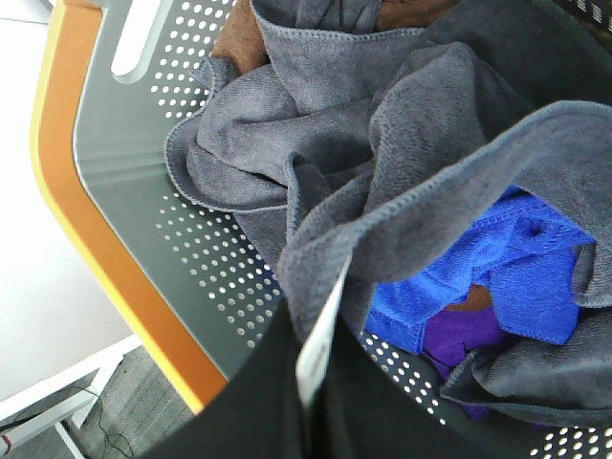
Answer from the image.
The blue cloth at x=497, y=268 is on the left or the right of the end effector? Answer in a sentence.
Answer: Measured against the claw, the blue cloth at x=497, y=268 lies right.
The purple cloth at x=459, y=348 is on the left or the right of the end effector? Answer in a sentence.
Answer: Measured against the claw, the purple cloth at x=459, y=348 lies right.
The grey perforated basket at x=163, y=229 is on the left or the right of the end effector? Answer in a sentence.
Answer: Measured against the claw, the grey perforated basket at x=163, y=229 lies left.
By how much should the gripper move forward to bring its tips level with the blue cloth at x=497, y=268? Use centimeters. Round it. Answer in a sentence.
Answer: Measured along the approach axis, the fingertips are short of the blue cloth at x=497, y=268 by 15 centimeters.
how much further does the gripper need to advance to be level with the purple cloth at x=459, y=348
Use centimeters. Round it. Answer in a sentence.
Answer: Looking down the gripper's axis, the fingertips are behind the purple cloth at x=459, y=348 by 18 centimeters.
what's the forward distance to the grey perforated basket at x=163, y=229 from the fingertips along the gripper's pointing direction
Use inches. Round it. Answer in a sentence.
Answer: The remaining forward travel before the fingers are even with the grey perforated basket at x=163, y=229 is 8 inches.
